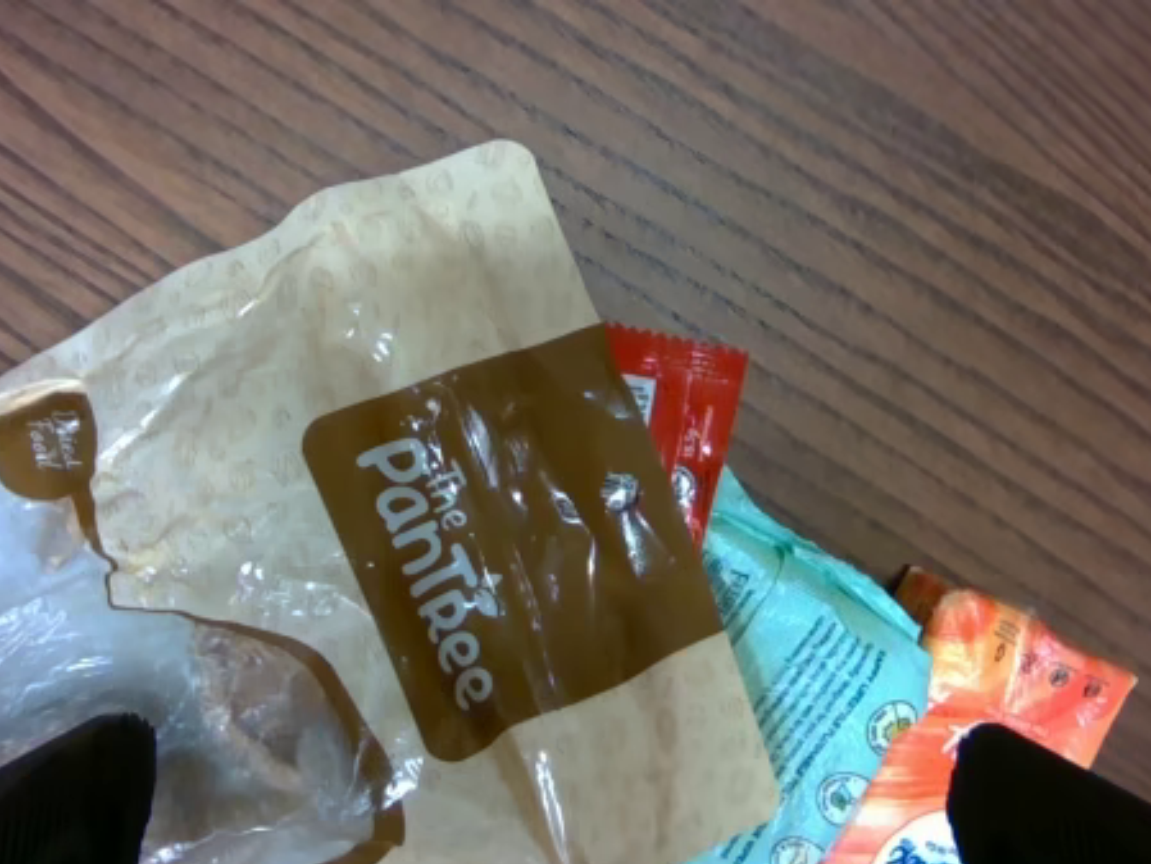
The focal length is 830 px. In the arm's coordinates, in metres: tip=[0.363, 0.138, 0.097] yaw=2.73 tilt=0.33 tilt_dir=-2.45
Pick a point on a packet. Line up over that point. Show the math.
Packet: pixel (1016, 680)
Spot straight below the gripper: (505, 591)
Error right in the image ~ 0.118 m
Error up in the image ~ -0.028 m
Image right, in the arm's axes = (cos(yaw), sin(yaw)) = (cos(2.73), sin(2.73)) = (-0.916, 0.400)
Image up, in the arm's axes = (-sin(yaw), cos(yaw)) = (-0.400, -0.916)
Move = error right * image right + error up * image up = 0.118 * (-0.916, 0.400) + (-0.028) * (-0.400, -0.916) = (-0.097, 0.073) m
Goal = tip + move = (0.363, 0.138) + (-0.097, 0.073) = (0.266, 0.211) m
Distance to move = sqrt((-0.097)**2 + 0.073**2) = 0.121 m
Lined up before the move (within 0.02 m)? 0.121 >= 0.02, so no
